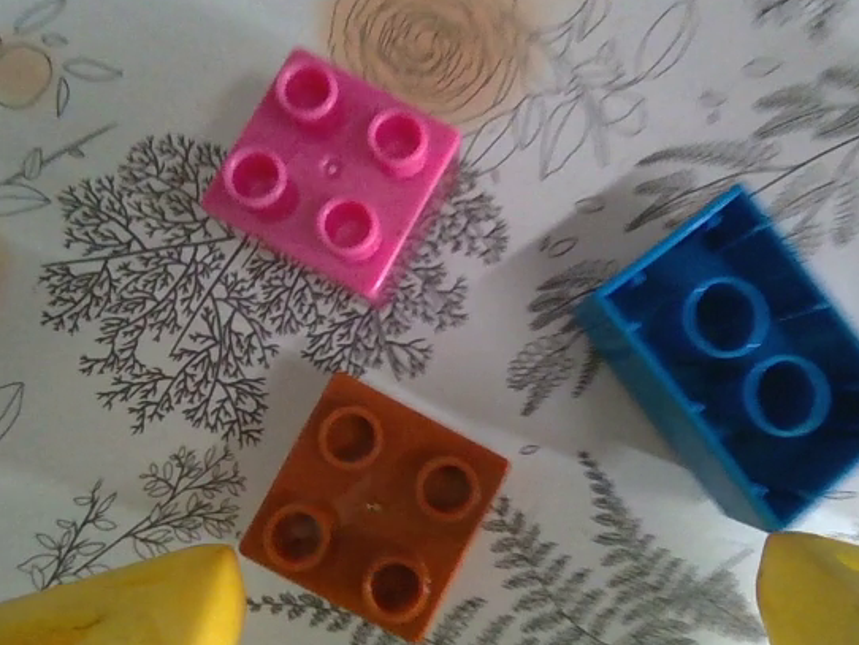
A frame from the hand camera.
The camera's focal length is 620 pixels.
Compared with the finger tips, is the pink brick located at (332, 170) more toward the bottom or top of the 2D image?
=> The pink brick located at (332, 170) is nearer the top of the 2D image than the finger tips.
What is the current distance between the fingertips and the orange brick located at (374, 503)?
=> 2.2 cm, roughly.
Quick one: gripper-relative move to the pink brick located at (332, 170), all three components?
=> It needs 2.7 cm to the left, 5.4 cm up and 3.2 cm forward.
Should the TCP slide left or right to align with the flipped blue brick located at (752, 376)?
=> Should be right.
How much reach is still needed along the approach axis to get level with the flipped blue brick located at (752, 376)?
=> About 1.8 cm, forward only.
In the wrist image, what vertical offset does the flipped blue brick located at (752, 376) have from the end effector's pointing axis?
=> The flipped blue brick located at (752, 376) is 2.4 cm up.
